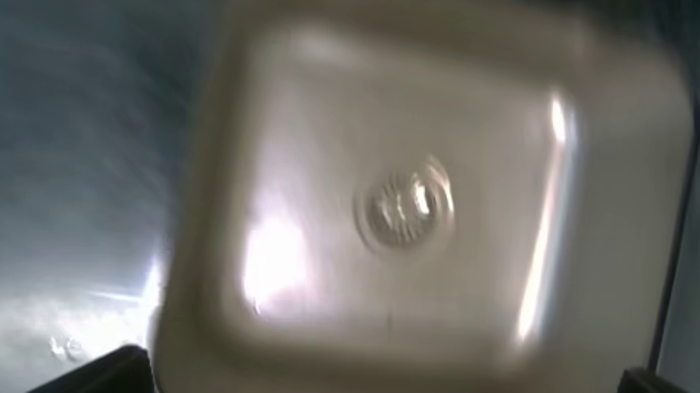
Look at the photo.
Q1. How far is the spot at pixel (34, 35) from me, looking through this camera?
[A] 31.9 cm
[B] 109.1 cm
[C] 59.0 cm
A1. A

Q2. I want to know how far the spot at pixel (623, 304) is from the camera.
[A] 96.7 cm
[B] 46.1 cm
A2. B

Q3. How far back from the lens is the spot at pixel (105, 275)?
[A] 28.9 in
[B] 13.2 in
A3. B

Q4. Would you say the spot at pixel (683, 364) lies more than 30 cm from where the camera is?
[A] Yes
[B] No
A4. A

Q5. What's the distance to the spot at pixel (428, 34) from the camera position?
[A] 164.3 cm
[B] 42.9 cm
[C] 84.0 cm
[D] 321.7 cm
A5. B

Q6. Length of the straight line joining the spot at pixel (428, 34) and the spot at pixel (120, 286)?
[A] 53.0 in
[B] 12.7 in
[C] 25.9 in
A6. B

